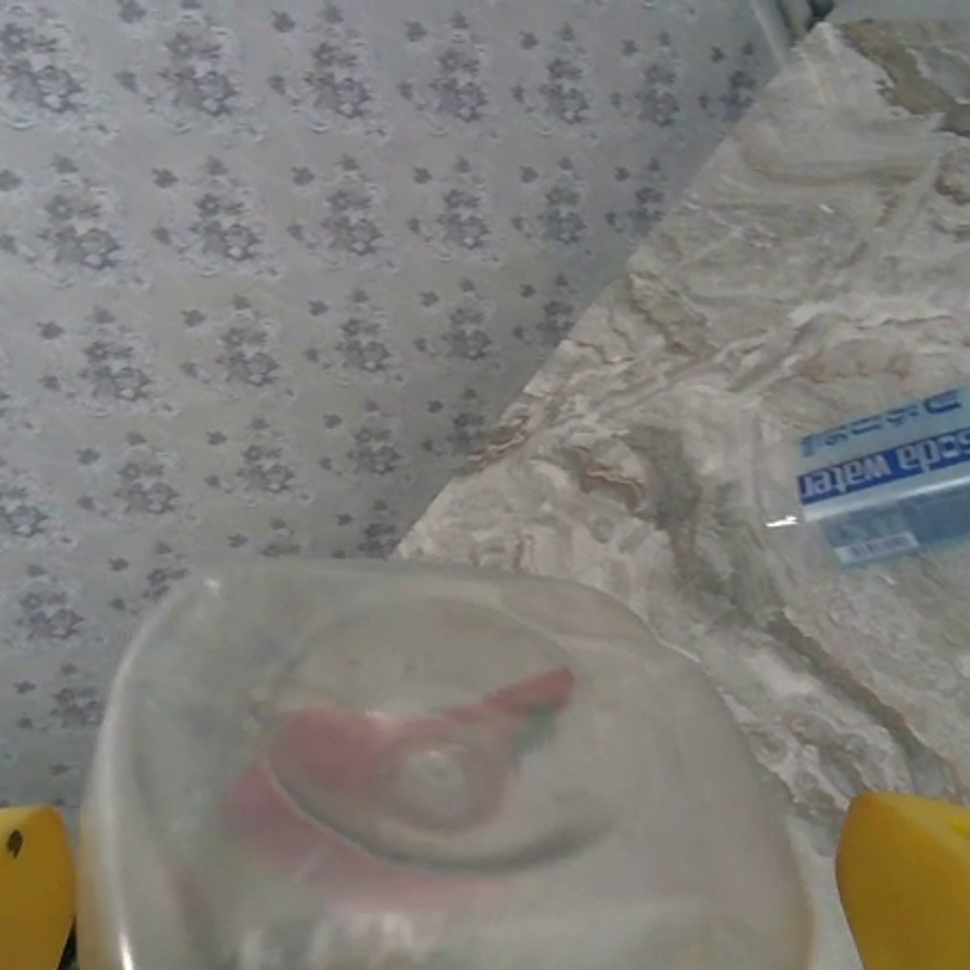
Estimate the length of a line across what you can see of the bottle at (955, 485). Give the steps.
Actual span ≈ 6.5 cm
Opposite edges: (936, 393), (967, 539)
Span in the image = √((967 − 936)² + (539 − 393)²) = 149 px
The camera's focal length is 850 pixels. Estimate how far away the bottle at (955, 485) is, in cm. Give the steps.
Distance = focal length × actual span ÷ span in the image = 850 × 6.5 ÷ 149 = 37.1 cm
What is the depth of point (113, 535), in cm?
59.3
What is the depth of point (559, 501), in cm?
55.7
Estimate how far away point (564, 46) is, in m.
0.59
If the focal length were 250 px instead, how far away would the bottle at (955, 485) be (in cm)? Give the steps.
Distance = focal length × actual span ÷ span in the image = 250 × 6.5 ÷ 149 = 10.9 cm
